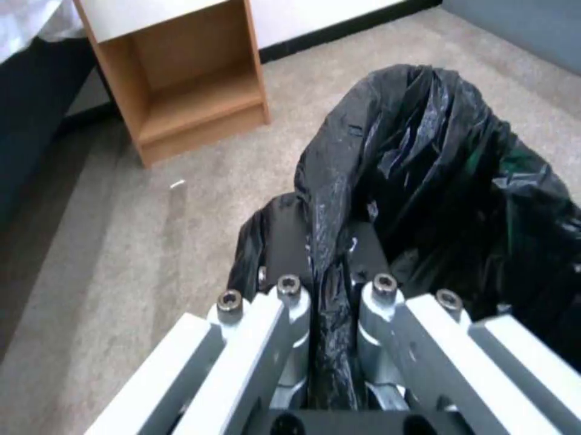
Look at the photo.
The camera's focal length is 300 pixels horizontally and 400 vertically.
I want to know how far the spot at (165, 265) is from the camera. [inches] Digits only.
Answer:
25.4
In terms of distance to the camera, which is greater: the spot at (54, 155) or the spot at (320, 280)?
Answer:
spot at (54, 155)
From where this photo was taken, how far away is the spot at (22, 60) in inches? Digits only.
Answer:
24.0
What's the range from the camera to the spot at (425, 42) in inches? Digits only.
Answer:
43.0
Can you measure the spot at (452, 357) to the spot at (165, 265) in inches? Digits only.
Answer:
25.9
